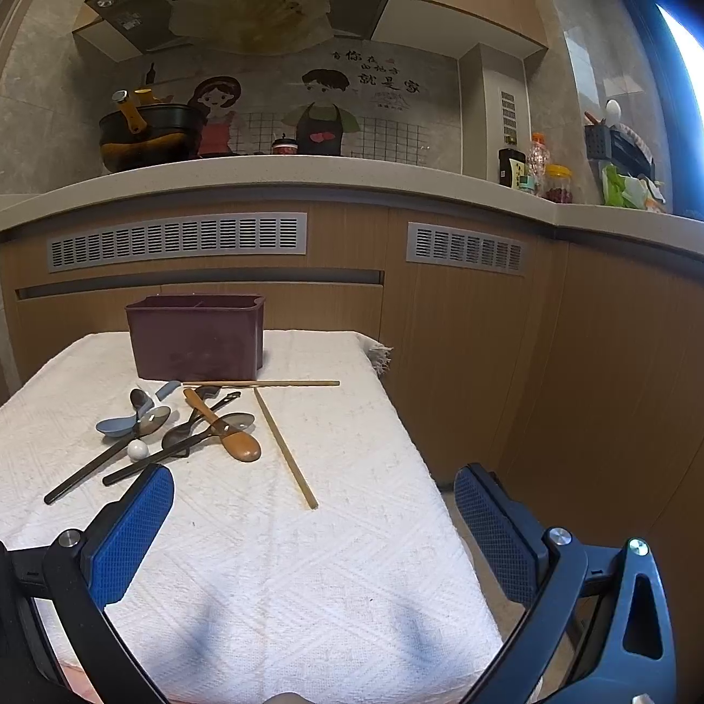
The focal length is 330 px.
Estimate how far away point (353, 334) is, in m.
0.626
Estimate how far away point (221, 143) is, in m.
0.944
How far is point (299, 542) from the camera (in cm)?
21.2
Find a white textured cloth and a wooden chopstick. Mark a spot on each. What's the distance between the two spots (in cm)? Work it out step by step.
White textured cloth: pixel (256, 595), depth: about 17.0 cm
Wooden chopstick: pixel (281, 382), depth: about 42.9 cm
Difference in the image plane: about 12.2 cm
Depth difference = 42.9 - 17.0 = 25.9 cm
Distance = sqrt(difference in the image plane^2 + depth difference^2) = sqrt(12.2^2 + 25.9^2) = 28.6 cm
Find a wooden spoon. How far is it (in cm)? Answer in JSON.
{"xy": [241, 445], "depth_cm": 29.9}
